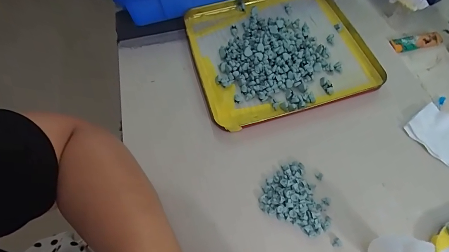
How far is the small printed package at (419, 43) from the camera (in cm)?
43.1
